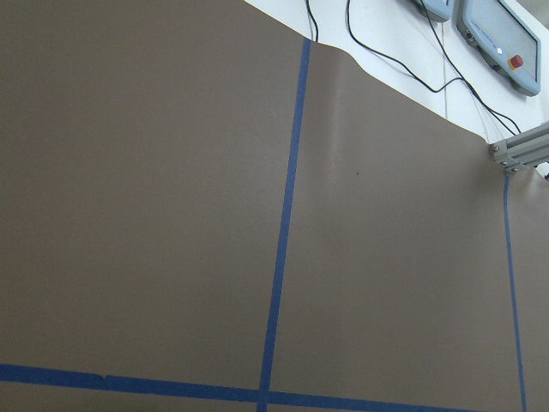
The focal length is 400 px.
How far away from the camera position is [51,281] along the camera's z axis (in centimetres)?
28.3

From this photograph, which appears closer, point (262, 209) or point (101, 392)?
point (101, 392)

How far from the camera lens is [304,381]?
367 millimetres

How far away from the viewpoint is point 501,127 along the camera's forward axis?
90.8cm

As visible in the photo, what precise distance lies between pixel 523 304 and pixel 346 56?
441mm

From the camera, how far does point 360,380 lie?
0.399 m

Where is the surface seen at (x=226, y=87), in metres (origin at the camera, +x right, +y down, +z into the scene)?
(-0.049, -0.121, 0.403)

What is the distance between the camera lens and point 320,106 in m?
0.466

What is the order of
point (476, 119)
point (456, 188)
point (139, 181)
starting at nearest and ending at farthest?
point (139, 181) < point (456, 188) < point (476, 119)

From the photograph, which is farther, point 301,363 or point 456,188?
point 456,188

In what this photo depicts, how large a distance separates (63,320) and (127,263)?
0.059 metres

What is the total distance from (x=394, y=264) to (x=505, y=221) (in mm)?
268

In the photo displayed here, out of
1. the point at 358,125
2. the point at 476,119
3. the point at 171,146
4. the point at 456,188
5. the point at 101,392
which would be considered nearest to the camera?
the point at 101,392

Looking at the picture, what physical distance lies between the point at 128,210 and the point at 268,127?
17.1 centimetres

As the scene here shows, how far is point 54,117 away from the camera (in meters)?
0.311

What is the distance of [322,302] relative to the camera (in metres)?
0.399

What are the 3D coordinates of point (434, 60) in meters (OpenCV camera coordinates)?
(0.334, -0.307, 0.830)

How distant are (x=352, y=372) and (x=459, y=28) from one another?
85.5cm

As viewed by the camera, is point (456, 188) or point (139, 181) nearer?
point (139, 181)

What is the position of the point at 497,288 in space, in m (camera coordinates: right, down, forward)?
(0.315, 0.114, 0.560)

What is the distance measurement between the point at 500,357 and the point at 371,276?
9.55 inches

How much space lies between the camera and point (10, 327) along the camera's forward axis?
0.264 m

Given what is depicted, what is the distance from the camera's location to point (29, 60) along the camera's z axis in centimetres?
31.2
